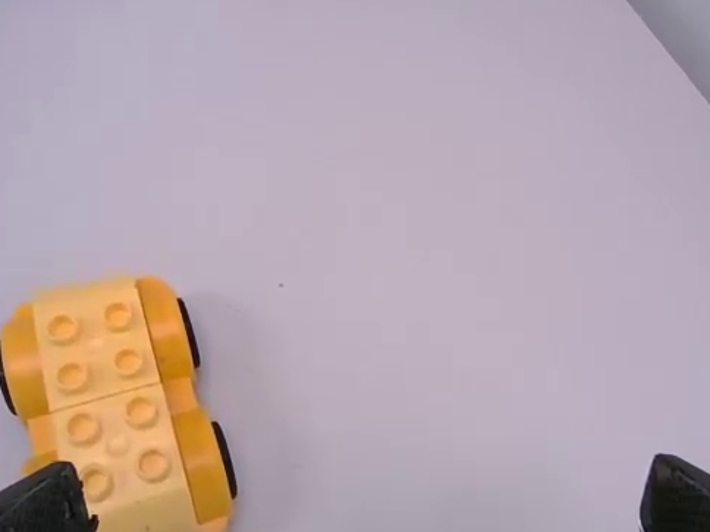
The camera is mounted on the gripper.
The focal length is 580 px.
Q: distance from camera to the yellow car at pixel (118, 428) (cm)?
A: The camera is 16.6 cm from the yellow car at pixel (118, 428).
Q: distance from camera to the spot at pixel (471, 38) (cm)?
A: The camera is 36.1 cm from the spot at pixel (471, 38).
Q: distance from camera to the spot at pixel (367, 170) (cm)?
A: The camera is 28.8 cm from the spot at pixel (367, 170).
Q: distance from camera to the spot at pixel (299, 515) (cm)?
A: The camera is 20.2 cm from the spot at pixel (299, 515).
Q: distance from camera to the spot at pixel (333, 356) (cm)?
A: The camera is 23.5 cm from the spot at pixel (333, 356).
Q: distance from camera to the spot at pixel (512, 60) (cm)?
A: The camera is 35.9 cm from the spot at pixel (512, 60).
